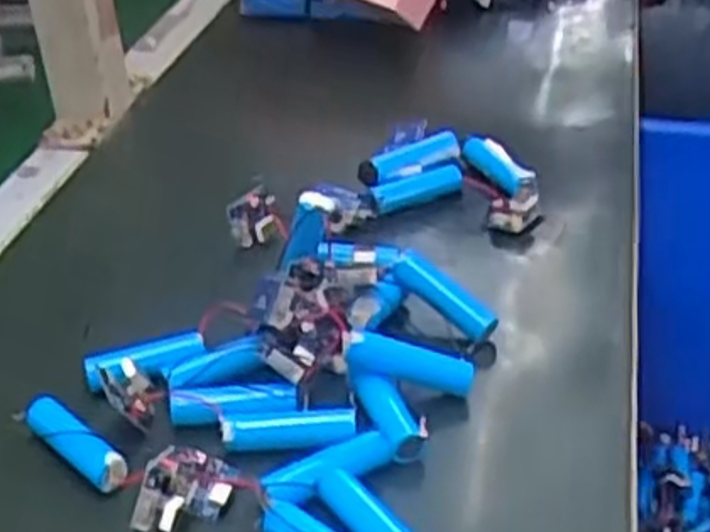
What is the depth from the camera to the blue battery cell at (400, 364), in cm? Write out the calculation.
Opposite edges: (344, 349), (474, 376)
Real size parallel to the image plane ≈ 5.3 cm
Size in the image = √((474 - 344)² + (376 - 349)²) = 133 px
Focal length ≈ 1080 px
Distance from the camera = focal length · real size / size in the image = 1080 · 5.3 / 133 = 43.0 cm
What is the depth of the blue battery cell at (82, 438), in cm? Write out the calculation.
Opposite edges: (30, 402), (123, 483)
Real size parallel to the image plane ≈ 4.7 cm
Size in the image = √((123 - 30)² + (483 - 402)²) = 123 px
Distance from the camera = focal length · real size / size in the image = 1080 · 4.7 / 123 = 41.3 cm
